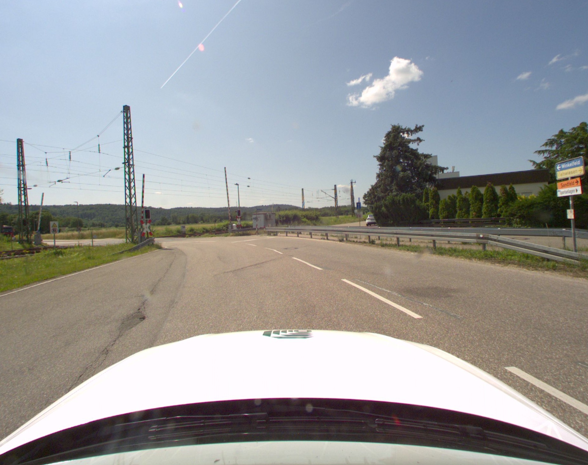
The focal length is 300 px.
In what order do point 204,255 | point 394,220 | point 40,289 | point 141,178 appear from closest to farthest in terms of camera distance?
1. point 40,289
2. point 204,255
3. point 141,178
4. point 394,220

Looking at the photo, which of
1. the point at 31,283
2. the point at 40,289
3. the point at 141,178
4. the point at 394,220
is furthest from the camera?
the point at 394,220

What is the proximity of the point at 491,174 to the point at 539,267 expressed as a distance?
23.5 m

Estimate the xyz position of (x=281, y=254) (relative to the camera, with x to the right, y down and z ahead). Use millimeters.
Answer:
(-560, 917, 12587)

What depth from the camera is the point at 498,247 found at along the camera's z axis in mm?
10423

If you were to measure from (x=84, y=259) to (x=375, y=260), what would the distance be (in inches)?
545

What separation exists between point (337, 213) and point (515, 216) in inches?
2093

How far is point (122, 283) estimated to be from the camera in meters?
7.73

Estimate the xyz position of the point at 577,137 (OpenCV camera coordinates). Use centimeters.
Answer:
(3126, -1035, 3367)

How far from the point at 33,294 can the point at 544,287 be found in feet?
37.0

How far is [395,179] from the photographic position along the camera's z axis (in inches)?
1090

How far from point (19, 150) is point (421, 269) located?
1585 inches

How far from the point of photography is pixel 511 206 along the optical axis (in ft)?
64.7

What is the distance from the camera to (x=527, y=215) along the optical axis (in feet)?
61.2

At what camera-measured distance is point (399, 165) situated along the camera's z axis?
28293 mm

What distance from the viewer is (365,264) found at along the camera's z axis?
9.66m

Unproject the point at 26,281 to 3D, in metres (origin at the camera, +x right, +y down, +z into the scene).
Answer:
(-8.05, 1.44, 8.77)

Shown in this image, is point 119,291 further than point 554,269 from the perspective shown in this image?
No

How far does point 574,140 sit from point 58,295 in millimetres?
47020

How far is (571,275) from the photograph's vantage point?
7.09 meters

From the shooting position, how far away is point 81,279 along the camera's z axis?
8681 millimetres

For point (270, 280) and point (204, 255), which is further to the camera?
point (204, 255)

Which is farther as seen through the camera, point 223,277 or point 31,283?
point 31,283
